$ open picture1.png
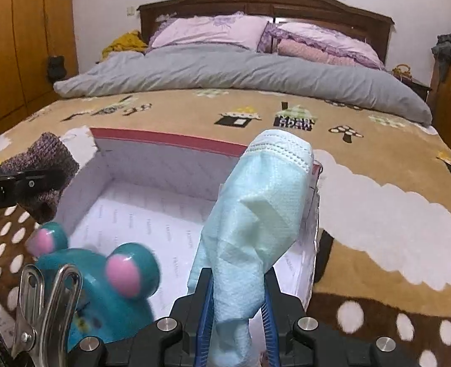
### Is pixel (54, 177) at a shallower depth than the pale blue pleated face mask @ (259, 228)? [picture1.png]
no

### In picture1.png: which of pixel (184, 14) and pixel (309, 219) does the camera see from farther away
pixel (184, 14)

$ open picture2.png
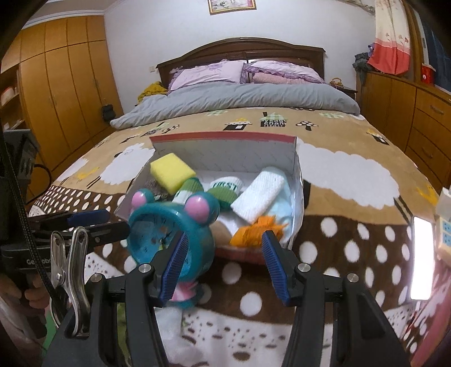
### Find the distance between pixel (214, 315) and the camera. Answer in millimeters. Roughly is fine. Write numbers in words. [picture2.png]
one hundred seventy millimetres

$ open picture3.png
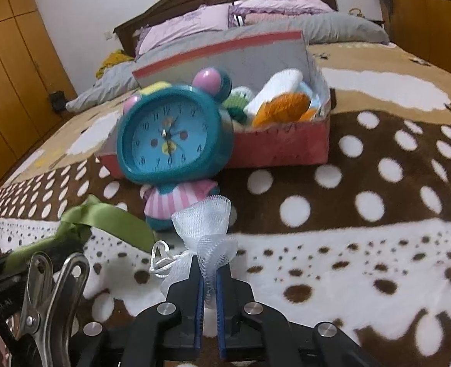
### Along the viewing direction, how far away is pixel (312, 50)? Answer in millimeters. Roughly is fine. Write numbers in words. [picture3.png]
six hundred seventy-four millimetres

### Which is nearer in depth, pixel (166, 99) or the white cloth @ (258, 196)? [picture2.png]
the white cloth @ (258, 196)

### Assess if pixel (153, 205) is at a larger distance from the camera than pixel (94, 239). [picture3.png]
no

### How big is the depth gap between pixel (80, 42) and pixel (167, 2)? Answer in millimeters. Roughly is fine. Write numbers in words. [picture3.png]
two hundred eighty-eight millimetres

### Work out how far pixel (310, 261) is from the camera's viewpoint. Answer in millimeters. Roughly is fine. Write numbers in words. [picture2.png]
one hundred ninety-two millimetres

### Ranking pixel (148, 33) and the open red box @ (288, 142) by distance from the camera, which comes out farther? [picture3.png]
pixel (148, 33)

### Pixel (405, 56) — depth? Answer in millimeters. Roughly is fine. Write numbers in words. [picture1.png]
one thousand five hundred twenty-five millimetres

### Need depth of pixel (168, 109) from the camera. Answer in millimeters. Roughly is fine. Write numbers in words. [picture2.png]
nine hundred fifty millimetres

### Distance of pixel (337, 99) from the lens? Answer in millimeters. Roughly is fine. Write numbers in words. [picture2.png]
six hundred ninety-nine millimetres

